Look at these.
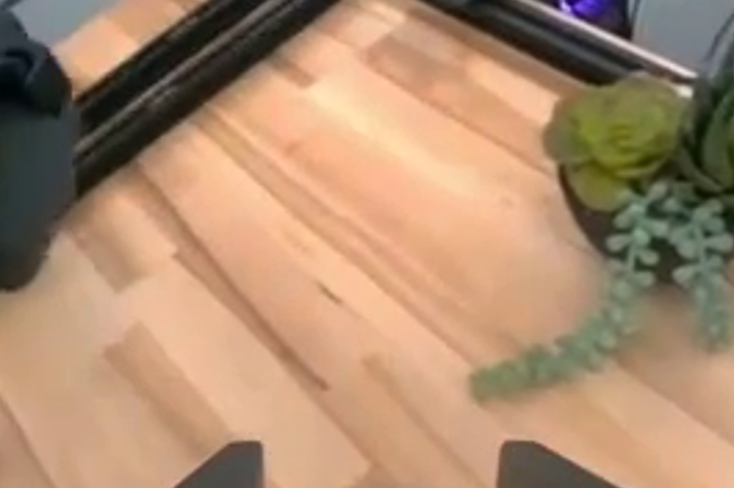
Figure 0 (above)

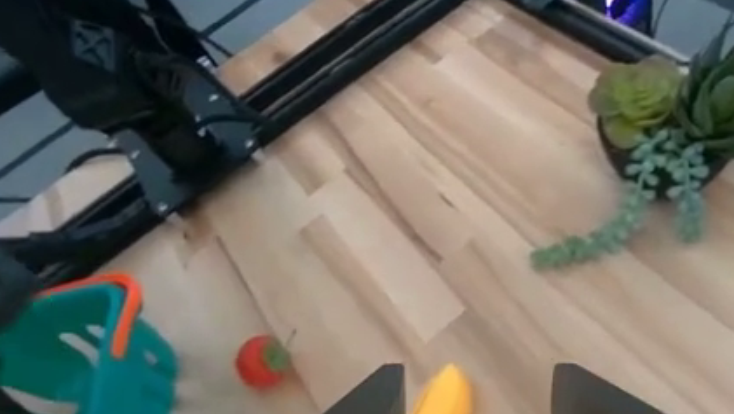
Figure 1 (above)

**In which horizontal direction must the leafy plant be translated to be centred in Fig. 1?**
Left.

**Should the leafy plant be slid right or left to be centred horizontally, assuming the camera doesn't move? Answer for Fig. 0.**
Left.

